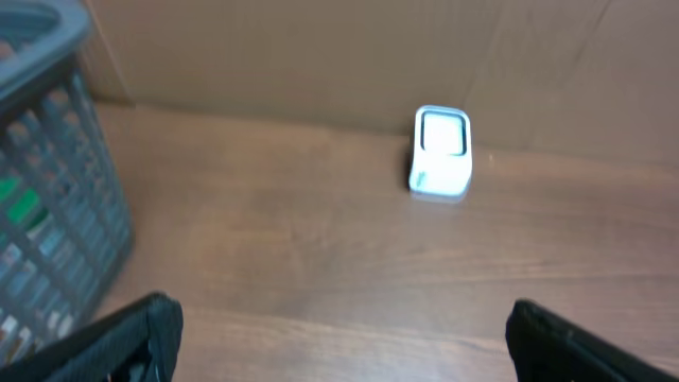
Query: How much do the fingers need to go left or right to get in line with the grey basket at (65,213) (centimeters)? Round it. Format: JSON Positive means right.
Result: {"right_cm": -24}
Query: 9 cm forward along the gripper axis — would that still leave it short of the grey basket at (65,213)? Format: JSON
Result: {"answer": true}
